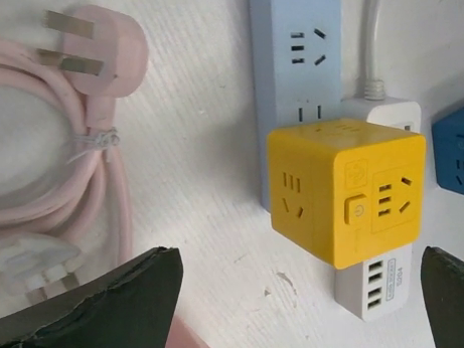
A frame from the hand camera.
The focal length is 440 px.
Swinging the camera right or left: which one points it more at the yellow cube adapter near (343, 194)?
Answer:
right
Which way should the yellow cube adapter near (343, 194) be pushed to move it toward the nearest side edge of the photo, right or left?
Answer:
right
